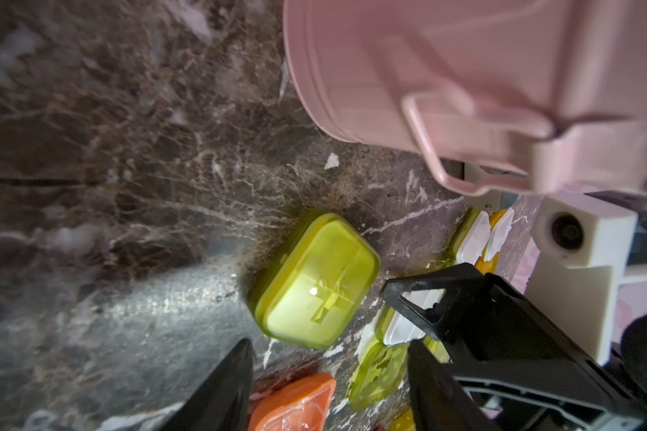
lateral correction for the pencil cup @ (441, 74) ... right
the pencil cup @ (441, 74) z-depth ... 0.058 m
